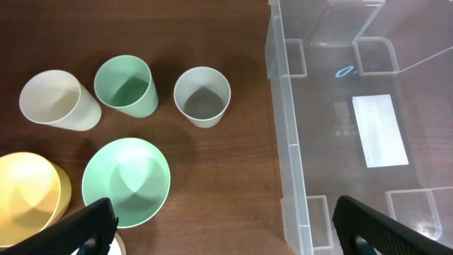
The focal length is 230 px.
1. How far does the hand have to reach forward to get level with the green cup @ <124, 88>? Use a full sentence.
Along the tool axis, the green cup @ <124, 88> sits beyond the tool tip by 29cm.
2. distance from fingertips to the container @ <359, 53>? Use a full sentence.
Right now, the container @ <359, 53> is 45cm from the gripper tips.
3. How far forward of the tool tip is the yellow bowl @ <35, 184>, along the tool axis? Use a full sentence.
For the fingertips to be even with the yellow bowl @ <35, 184>, the arm must advance 20cm.
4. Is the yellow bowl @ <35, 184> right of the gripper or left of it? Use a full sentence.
With the gripper as reference, the yellow bowl @ <35, 184> sits to the left.
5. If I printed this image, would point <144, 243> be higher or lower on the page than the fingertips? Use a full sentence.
Point <144, 243> is lower in the image.
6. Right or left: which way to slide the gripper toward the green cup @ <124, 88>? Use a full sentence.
With the gripper as reference, the green cup @ <124, 88> sits to the left.
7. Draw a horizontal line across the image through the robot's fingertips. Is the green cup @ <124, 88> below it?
No.
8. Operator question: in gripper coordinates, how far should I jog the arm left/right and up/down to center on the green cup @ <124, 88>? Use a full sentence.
The sideways and vertical offset from the gripper's axis to the green cup @ <124, 88> is 17cm to the left and 4cm down.
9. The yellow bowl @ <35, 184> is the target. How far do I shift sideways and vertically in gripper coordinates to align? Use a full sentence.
The alignment correction needed for the yellow bowl @ <35, 184> in the tool frame is 29cm to the left and 16cm down.
